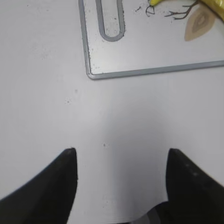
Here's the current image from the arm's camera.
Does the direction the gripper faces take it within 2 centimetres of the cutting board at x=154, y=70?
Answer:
No.
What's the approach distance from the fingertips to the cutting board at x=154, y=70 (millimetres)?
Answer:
250 millimetres.
